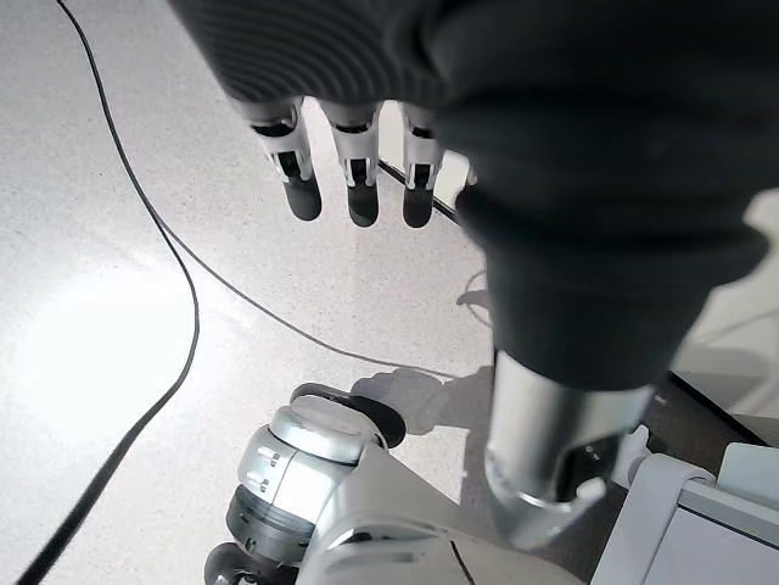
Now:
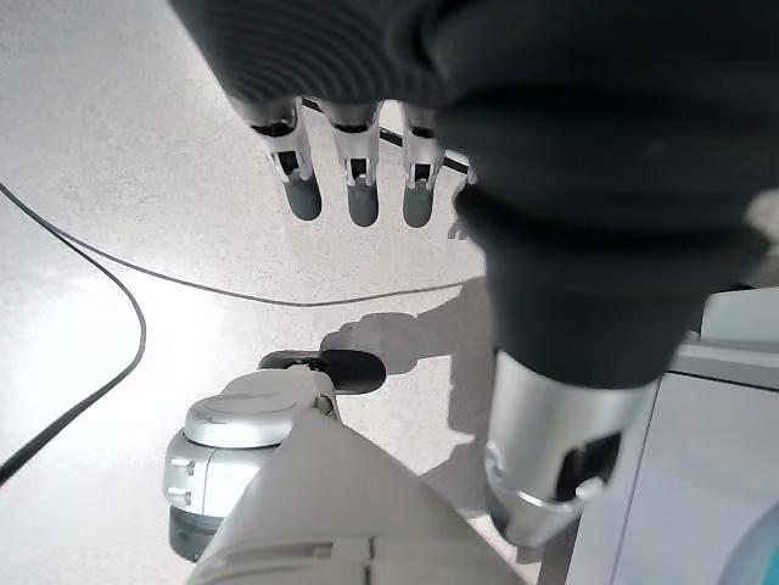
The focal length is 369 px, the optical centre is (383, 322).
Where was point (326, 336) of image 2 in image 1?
[357, 381]
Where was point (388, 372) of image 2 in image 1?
[407, 431]
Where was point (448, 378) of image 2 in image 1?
[461, 455]
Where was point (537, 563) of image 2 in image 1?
out of view
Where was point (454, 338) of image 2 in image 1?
[470, 413]
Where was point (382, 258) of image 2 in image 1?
[425, 324]
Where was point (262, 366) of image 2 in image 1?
[291, 392]
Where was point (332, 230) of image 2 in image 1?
[388, 288]
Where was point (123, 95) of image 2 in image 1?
[250, 137]
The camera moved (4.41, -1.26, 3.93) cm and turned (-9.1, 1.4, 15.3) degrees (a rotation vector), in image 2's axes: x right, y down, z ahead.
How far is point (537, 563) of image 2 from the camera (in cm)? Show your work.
Same point in image 1: out of view, so can't triangulate
Depth by eye ≈ 62.0 cm
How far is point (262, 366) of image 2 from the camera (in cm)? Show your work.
Same point in image 1: (291, 392)
Lens distortion: small
Corrected for the turn = (291, 392) rotated by (9.1, -1.4, -15.3) degrees = (297, 356)
Shift in x = 297 - 262 = 35 px
Pixels from centre = 297 - 383 = -86 px
Depth = (focal length × move right - pixels from centre × move ahead) / shift = (369 × 4.41 - (-86) × 3.93) / 35 = (1627.29 - (-337.98)) / 35 = 1965.27 / 35 = 56.2 cm
